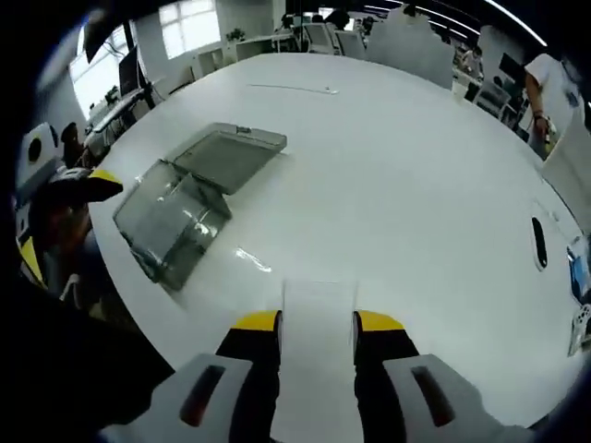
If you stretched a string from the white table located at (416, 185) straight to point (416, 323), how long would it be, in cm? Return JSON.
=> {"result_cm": 18.1}
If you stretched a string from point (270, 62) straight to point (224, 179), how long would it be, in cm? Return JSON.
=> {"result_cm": 84.7}
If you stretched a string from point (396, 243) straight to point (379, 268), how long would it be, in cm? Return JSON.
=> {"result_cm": 3.6}
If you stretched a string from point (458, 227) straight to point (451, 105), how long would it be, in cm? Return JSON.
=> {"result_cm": 57.9}
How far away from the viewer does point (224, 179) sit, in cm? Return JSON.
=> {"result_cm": 21.7}
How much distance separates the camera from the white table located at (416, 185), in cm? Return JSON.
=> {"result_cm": 24.1}
